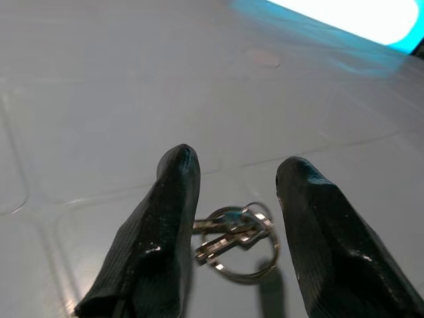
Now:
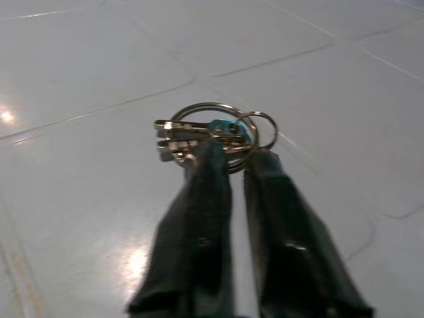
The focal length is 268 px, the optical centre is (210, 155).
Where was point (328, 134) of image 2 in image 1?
hidden
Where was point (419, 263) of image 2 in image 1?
out of view
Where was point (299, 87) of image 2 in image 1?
hidden
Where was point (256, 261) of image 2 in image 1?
on the gripper
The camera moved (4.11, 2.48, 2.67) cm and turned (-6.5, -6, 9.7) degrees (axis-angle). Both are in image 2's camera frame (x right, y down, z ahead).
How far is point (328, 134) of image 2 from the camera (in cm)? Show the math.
In image 1: hidden, so can't triangulate
Depth by eye ≈ 13.9 cm
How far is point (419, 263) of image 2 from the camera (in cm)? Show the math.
In image 1: out of view, so can't triangulate
Depth by eye ≈ 9.5 cm
